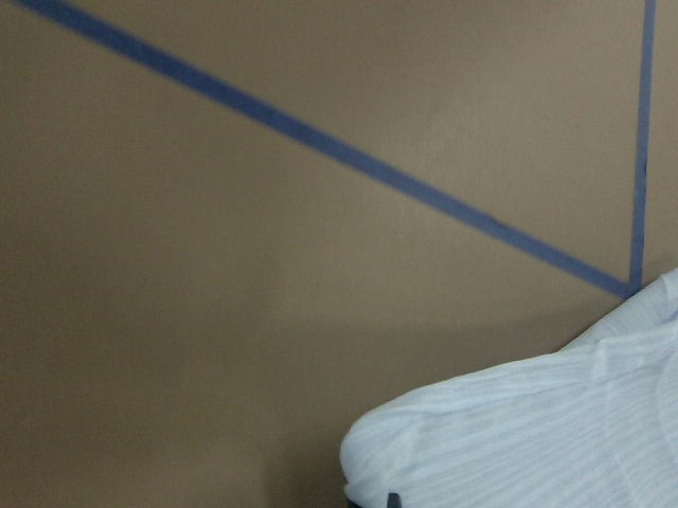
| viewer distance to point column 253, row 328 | 18.8 centimetres. |
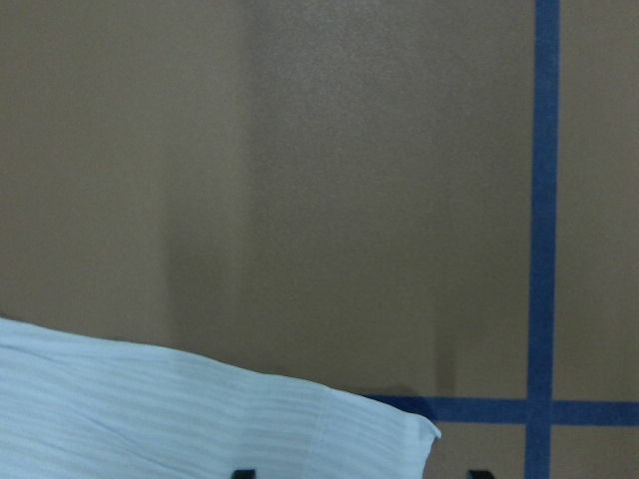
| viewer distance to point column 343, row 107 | 18.8 centimetres. |
